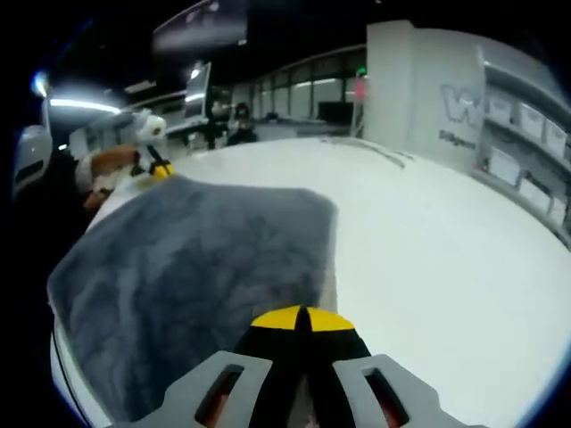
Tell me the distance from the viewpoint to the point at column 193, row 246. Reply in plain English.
15.7 cm.
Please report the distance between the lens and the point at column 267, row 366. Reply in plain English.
5.4 cm from the camera.
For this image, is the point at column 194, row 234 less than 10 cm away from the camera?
No
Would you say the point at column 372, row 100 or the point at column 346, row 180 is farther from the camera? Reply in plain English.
Looks like the point at column 372, row 100.
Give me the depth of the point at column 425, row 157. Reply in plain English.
Roughly 193.6 cm from the viewpoint.
